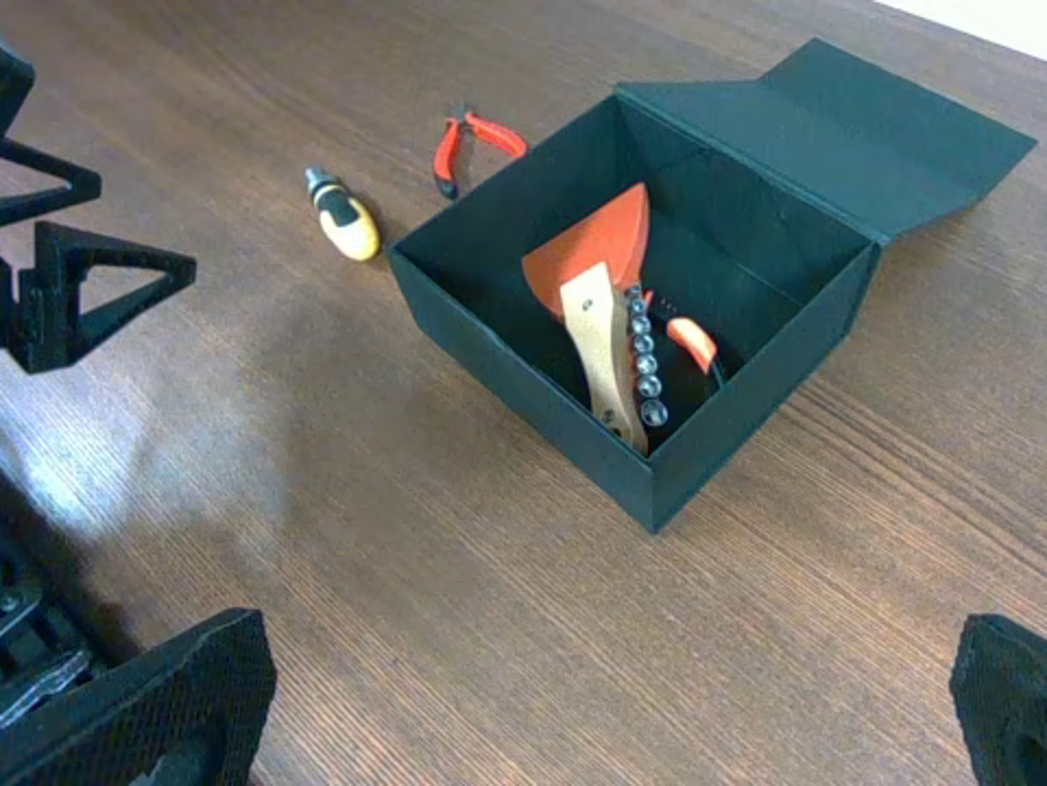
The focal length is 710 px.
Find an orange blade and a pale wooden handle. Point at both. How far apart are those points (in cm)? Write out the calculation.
Orange blade: pixel (605, 239), depth ≈ 43.7 cm
Pale wooden handle: pixel (596, 315), depth ≈ 40.8 cm
Gap across the image ≈ 5.0 cm
Depth gap = 43.7 - 40.8 = 2.9 cm
Total distance = √(gap across the image² + depth gap²) = √(5.0² + 2.9²) = 5.8 cm
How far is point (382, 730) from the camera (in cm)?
33.4
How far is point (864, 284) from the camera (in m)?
0.40
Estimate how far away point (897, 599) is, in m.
0.35
